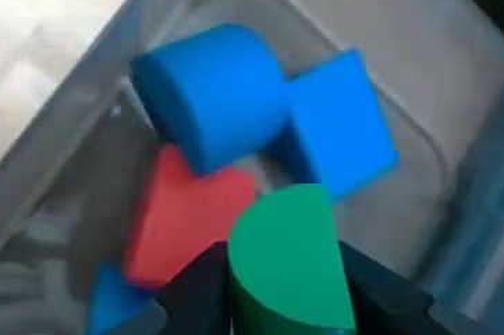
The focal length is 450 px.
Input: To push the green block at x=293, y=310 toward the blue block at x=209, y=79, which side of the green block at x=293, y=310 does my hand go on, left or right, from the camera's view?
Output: right
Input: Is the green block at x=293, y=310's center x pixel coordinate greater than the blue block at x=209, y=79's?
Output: yes
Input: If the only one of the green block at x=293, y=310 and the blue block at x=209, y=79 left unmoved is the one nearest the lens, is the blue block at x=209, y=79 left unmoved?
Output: no
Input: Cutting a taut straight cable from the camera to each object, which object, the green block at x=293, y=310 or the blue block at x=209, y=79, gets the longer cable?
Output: the blue block
